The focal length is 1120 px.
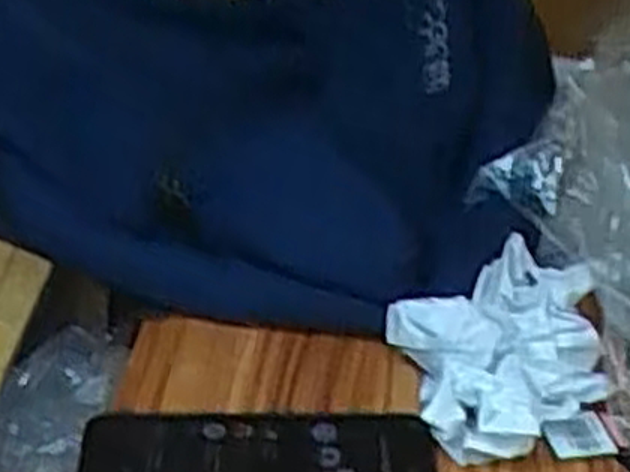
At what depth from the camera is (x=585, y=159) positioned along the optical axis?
580 millimetres

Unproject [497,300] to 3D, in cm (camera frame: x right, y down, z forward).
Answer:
(9.8, 3.4, 59.6)

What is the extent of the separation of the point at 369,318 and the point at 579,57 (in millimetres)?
200

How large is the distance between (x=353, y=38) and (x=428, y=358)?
29.0 cm

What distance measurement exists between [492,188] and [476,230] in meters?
0.034

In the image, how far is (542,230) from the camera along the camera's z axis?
0.598 meters

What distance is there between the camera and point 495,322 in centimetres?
58.5

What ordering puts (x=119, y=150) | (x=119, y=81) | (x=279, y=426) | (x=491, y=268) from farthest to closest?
(x=119, y=81) > (x=119, y=150) > (x=491, y=268) > (x=279, y=426)

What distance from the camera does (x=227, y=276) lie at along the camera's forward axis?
636 millimetres

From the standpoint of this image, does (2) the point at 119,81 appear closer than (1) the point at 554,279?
No

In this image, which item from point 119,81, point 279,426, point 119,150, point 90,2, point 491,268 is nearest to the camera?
point 279,426

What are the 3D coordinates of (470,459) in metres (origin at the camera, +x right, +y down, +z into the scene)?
(0.078, 0.112, 0.555)

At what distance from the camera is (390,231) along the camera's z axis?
63.5cm

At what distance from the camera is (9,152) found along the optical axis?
0.701 m

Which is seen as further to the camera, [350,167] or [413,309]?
[350,167]

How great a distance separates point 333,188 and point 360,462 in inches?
7.06

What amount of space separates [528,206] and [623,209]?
55 mm

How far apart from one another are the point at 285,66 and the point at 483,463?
1.117 feet

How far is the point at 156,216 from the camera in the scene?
0.645 m

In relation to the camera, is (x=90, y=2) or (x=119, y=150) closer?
(x=119, y=150)

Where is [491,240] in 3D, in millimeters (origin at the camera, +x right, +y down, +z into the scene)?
(97, 2, 616)

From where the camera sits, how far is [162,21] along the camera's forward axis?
80.7cm

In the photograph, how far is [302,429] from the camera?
0.557 m
